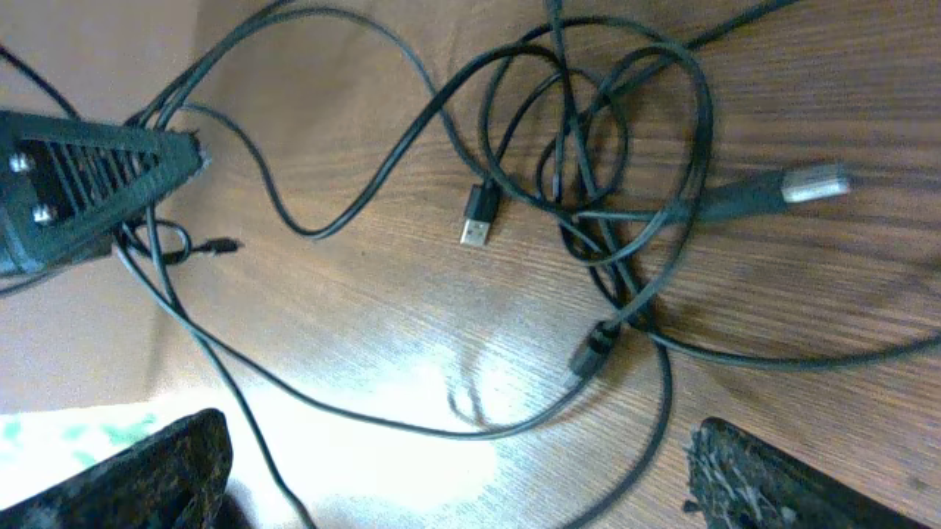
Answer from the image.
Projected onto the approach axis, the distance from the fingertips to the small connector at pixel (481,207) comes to 15 cm.
